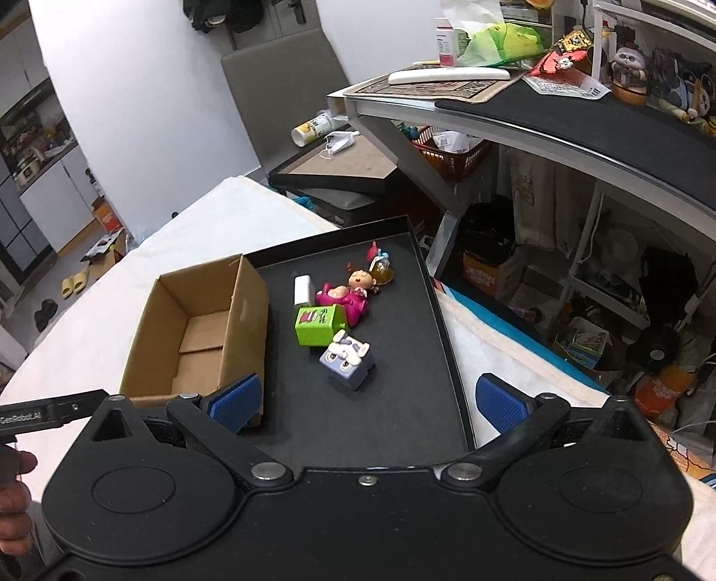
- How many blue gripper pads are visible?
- There are two blue gripper pads.
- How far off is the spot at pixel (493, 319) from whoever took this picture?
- 38.5 cm
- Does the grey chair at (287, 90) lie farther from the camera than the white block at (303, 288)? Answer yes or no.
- yes
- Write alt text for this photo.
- A black gripper faces a cardboard box and a dark tray of small colourful toys on a white-covered surface.
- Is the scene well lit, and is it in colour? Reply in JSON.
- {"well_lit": true, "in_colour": true}
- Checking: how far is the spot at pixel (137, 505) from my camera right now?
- 3.8 cm
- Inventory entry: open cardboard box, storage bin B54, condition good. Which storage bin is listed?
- Bin B54
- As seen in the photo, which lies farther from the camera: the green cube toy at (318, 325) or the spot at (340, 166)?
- the spot at (340, 166)
